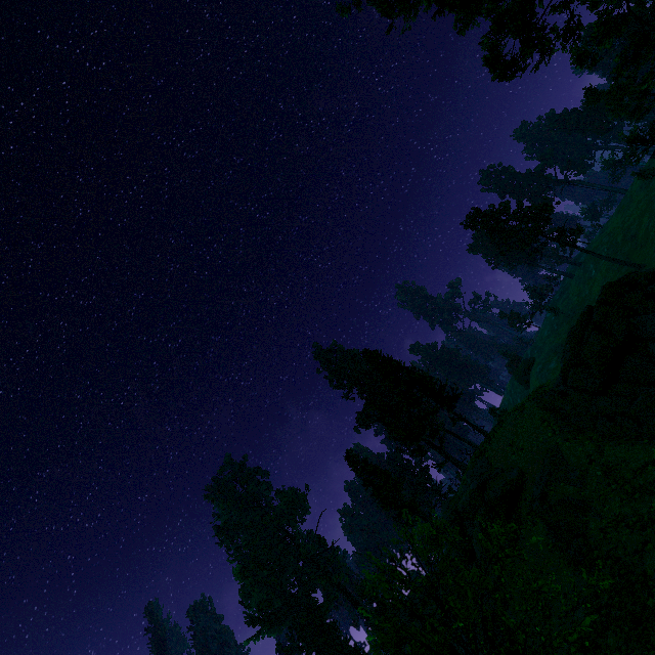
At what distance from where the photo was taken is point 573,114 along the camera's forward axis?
254 ft

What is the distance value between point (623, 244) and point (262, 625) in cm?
9767

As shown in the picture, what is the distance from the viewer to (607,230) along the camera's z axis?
6103 cm

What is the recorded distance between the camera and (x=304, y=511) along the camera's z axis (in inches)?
2881

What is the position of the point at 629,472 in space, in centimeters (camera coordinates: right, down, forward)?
(1638, 784, 1773)

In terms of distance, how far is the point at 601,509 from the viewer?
18.3 m

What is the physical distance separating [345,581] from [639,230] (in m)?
85.1

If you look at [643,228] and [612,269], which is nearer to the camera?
[643,228]

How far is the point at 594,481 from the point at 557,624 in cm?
845

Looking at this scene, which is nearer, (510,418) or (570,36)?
(570,36)

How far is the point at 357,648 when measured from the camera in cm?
5603

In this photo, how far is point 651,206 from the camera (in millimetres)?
46375

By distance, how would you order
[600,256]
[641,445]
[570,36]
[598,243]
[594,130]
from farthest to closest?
[594,130], [598,243], [600,256], [570,36], [641,445]

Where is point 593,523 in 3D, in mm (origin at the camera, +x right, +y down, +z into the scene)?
(15015, 11080, 18516)

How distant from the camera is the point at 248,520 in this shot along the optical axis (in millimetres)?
72375

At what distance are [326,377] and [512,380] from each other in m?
45.8

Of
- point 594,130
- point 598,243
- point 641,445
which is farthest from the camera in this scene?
point 594,130

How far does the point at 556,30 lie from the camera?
18672 mm

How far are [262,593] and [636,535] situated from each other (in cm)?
6991

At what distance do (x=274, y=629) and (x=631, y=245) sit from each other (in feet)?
317

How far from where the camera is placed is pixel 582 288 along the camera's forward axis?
62.0 m

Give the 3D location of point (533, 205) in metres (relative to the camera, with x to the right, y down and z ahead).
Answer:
(30.03, -17.81, 47.69)
